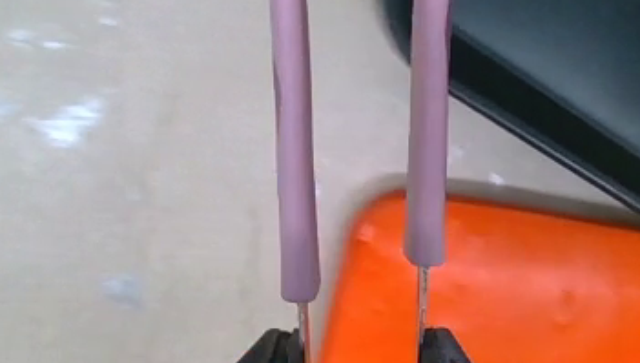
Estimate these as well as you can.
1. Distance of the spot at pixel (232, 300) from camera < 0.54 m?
Yes
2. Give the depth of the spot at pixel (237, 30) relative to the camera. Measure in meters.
0.273 m
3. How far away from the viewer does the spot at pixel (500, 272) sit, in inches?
12.3 in
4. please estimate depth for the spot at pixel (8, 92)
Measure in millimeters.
281 mm
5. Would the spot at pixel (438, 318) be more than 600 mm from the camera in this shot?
No
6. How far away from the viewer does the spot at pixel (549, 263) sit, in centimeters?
31.1 cm
